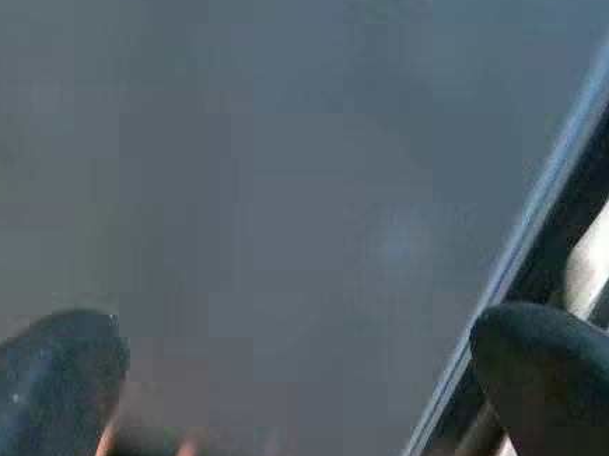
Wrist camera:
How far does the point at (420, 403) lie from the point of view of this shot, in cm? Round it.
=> 24
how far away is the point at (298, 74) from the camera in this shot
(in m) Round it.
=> 0.19
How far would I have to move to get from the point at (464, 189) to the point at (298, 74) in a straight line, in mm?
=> 68
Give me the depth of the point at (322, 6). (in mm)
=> 178
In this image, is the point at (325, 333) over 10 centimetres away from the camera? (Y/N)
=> Y
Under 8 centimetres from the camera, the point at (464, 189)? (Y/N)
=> N
